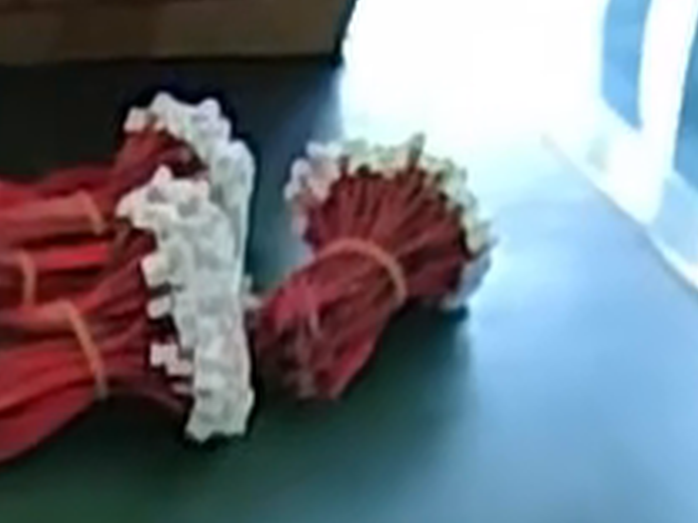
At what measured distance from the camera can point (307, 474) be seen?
65.5 cm

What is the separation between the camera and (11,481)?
1.993 ft

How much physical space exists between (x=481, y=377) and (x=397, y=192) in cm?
6.6

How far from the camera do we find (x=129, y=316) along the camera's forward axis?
62.9cm

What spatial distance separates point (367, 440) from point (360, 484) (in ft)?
0.064

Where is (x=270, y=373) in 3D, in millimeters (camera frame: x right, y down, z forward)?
(-23, 33, 659)

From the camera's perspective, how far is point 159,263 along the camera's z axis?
63.0cm

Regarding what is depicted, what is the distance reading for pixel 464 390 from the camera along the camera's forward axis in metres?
0.711

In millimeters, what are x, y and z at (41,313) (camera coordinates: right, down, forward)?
(-86, 14, 623)

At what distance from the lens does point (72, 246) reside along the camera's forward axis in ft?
2.160

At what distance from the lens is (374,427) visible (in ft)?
2.236

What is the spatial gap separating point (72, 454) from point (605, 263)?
0.247m

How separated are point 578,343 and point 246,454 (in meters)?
0.153

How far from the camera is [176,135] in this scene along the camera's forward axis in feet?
2.232

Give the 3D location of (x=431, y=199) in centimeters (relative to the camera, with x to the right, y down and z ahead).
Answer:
(2.5, -1.9, 70.4)

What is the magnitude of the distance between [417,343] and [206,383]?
0.124 metres

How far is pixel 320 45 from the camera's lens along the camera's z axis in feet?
3.046
